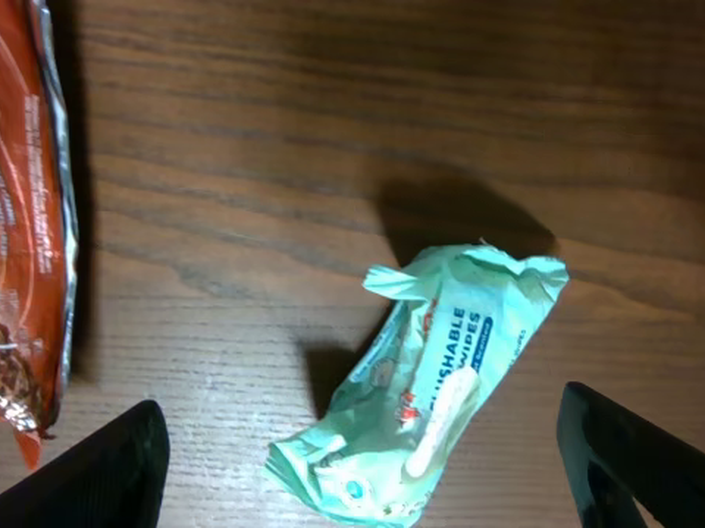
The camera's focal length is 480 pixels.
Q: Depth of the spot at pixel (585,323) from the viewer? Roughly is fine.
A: Roughly 0.19 m.
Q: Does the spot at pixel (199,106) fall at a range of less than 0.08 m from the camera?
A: No.
